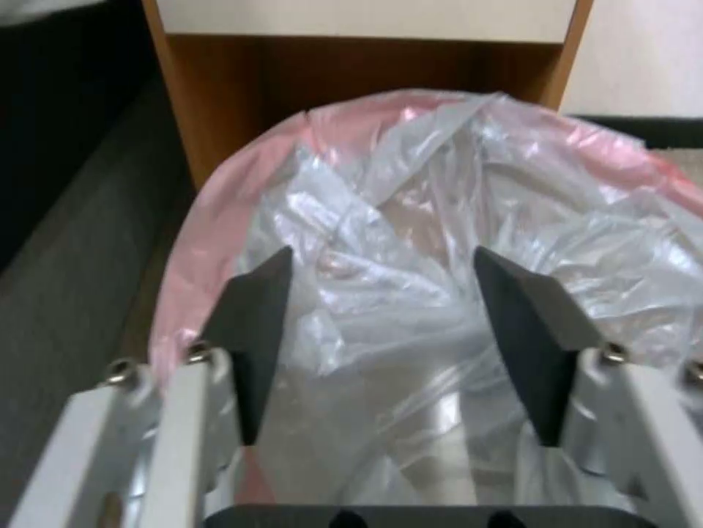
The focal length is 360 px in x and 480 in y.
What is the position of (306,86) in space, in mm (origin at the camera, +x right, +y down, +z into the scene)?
(-87, -250, 673)

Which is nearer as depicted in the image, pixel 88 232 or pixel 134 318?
pixel 88 232

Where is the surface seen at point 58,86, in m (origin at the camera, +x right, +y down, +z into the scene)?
(-0.267, -0.121, 0.321)

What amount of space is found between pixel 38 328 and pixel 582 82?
854mm

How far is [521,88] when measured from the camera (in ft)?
1.324

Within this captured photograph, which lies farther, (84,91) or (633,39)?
(633,39)

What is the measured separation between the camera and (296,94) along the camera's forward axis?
683 mm

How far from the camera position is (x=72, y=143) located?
358 millimetres

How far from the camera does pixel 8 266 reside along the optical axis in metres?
0.324

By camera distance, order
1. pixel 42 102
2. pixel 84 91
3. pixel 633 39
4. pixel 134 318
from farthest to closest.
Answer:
pixel 633 39, pixel 134 318, pixel 84 91, pixel 42 102

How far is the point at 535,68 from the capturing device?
0.366 meters

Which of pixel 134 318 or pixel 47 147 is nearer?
pixel 47 147

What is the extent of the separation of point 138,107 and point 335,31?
33.8 centimetres

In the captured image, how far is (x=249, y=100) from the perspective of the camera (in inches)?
22.13

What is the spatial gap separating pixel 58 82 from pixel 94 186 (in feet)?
0.425

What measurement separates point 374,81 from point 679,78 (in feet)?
1.790

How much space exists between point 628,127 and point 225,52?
74.0 cm

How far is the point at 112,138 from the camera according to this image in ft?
1.478

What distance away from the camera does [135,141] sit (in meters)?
0.500

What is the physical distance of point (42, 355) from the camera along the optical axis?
0.364m

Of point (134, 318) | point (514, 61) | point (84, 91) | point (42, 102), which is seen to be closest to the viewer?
point (42, 102)

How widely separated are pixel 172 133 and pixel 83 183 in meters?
0.213

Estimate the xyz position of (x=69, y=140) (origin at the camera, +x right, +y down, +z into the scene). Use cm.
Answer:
(-28.1, -9.2, 35.1)
